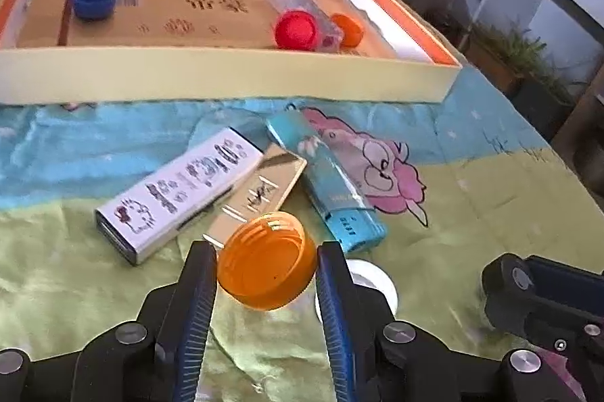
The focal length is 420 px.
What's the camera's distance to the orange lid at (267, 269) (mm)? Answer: about 118 mm
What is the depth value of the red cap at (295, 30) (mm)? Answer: about 273 mm
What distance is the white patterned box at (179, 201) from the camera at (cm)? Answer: about 16.1 cm
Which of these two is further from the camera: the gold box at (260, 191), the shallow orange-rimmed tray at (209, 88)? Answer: the shallow orange-rimmed tray
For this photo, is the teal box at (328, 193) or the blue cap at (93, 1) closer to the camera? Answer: the teal box
